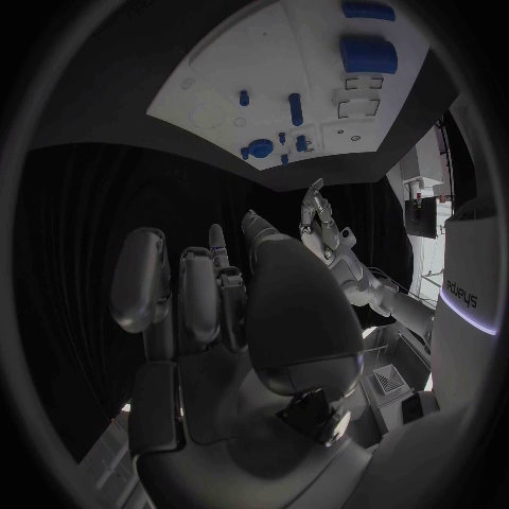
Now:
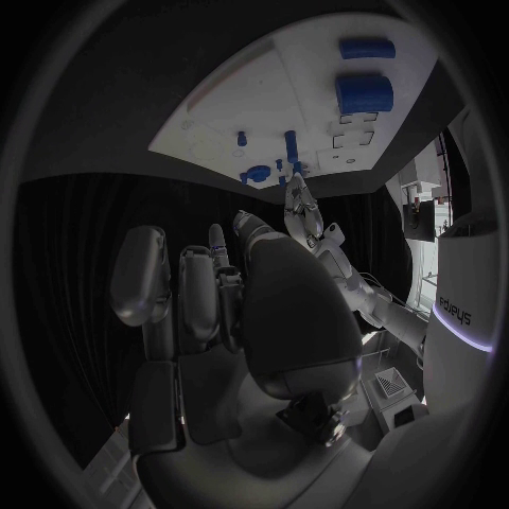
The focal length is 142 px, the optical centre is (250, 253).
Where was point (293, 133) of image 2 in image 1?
[297, 96]
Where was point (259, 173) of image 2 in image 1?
[261, 148]
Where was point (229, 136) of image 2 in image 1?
[231, 97]
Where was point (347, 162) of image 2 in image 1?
[352, 140]
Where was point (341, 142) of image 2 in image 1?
[347, 111]
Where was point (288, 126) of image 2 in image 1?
[293, 88]
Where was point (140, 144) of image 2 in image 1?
[139, 108]
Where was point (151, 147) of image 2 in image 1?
[149, 111]
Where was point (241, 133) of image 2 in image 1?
[243, 92]
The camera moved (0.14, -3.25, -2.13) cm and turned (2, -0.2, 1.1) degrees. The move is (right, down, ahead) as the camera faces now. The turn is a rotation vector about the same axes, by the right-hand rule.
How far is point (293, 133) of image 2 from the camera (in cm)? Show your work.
Match in image 1: (297, 96)
Lens distortion: too large to triangulate
Depth ≈ 17.5 cm
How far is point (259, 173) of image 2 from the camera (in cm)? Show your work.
Match in image 1: (261, 148)
Lens distortion: too large to triangulate
Depth ≈ 33.0 cm
